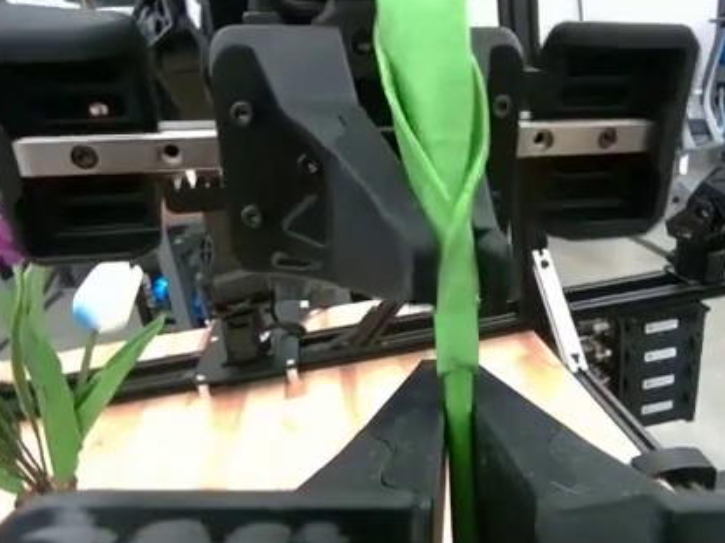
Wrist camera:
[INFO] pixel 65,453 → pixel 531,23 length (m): 0.576
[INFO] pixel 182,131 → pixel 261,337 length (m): 0.568
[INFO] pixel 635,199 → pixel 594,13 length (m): 4.338
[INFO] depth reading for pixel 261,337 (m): 0.698
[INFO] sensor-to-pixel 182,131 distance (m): 0.148
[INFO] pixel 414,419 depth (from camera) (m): 0.076
